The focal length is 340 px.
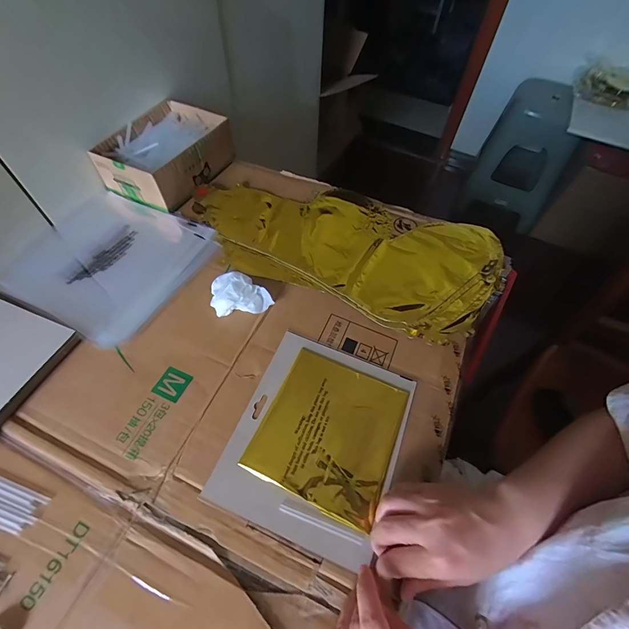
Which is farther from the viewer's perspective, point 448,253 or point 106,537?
point 448,253

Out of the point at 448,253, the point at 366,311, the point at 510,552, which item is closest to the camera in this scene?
the point at 510,552

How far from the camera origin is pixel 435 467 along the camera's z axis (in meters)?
0.35

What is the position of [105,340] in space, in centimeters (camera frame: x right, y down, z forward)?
(-24.9, 3.1, 40.0)

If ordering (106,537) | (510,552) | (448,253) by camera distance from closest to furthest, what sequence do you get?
(510,552)
(106,537)
(448,253)

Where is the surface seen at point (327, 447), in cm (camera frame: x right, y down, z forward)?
(1.3, 13.5, 34.2)

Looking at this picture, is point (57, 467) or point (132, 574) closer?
point (132, 574)

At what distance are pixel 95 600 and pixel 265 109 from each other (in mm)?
1221

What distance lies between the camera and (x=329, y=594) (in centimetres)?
28.6

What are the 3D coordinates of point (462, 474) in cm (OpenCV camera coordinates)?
(21.8, 23.7, 49.8)

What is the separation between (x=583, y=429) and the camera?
344mm

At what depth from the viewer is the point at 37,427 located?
1.139 ft

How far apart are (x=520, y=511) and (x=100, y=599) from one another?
0.35m

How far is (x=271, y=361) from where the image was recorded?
0.40 metres

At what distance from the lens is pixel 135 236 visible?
49.3cm

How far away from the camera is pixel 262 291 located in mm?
423

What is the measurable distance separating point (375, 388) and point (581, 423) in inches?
8.43

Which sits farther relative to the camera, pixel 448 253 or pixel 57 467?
pixel 448 253

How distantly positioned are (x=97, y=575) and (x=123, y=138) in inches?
22.47

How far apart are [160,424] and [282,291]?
21.1 centimetres

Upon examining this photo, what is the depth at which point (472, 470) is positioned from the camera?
0.51m

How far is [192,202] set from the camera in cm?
53.7

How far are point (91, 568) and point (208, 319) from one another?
255 millimetres
